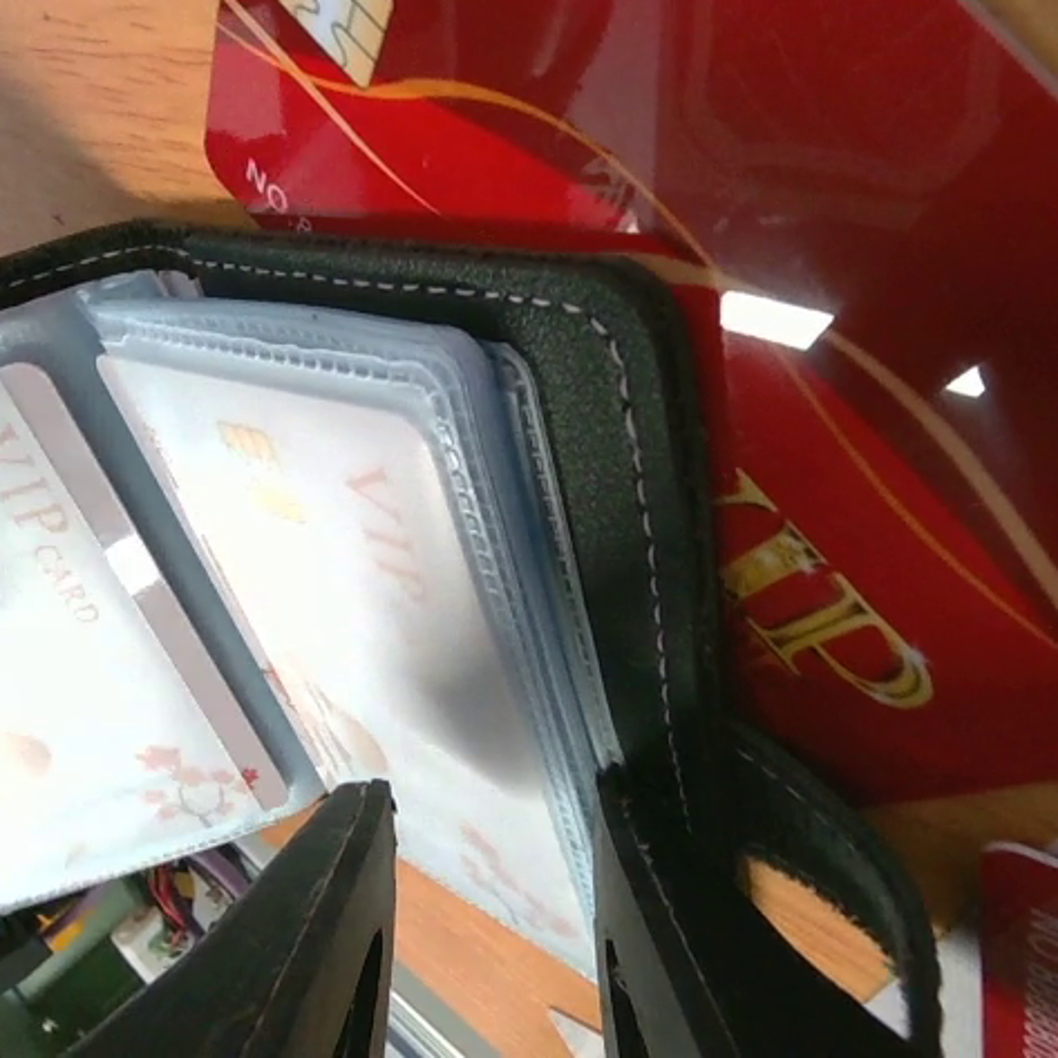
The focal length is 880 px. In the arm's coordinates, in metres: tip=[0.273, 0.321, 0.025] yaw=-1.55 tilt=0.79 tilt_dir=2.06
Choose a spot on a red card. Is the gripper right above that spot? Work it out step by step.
Red card: at (853, 430)
Where the gripper would land: (523, 795)
Gap right in the image ~ 0.018 m
Gap up in the image ~ 0.057 m
Image right, in the arm's axes = (cos(yaw), sin(yaw)) = (cos(-1.55), sin(-1.55)) = (0.021, -1.000)
Image up, in the arm's axes = (-sin(yaw), cos(yaw)) = (1.000, 0.021)
Move = gap right * image right + gap up * image up = 0.018 * (0.021, -1.000) + 0.057 * (1.000, 0.021) = (0.057, -0.017) m
Target = tip + move = (0.273, 0.321) + (0.057, -0.017) = (0.330, 0.304) m
Length of the move = sqrt(0.057**2 + (-0.017)**2) = 0.059 m
Lined up (within 0.02 m)? 0.059 >= 0.02, so no
